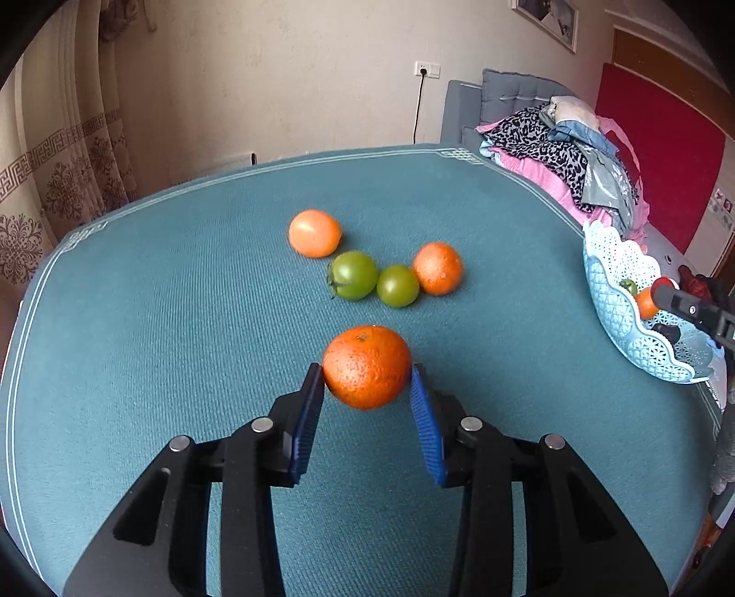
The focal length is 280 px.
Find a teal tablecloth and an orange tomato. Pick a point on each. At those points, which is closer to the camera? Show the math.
Teal tablecloth: at (137, 321), depth ≈ 16.6 cm
Orange tomato: at (315, 233), depth ≈ 20.9 cm
Depths: 16.6 < 20.9
Answer: teal tablecloth
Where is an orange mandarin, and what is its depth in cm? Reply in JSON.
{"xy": [366, 366], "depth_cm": 10.9}
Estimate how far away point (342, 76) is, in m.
1.044
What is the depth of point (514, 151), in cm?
119.9
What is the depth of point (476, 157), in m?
0.465
